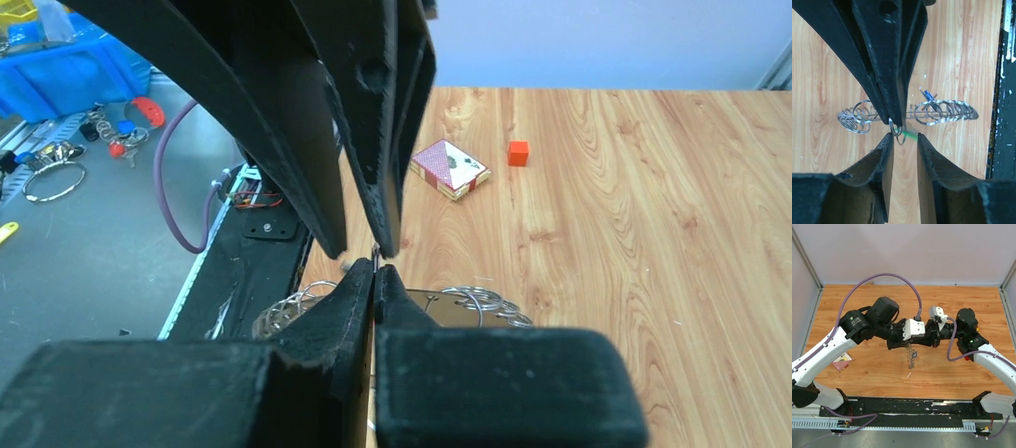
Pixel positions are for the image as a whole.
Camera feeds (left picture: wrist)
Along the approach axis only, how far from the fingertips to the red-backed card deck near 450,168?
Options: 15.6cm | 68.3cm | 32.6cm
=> 32.6cm
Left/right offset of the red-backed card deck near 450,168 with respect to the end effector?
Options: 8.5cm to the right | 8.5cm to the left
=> 8.5cm to the right
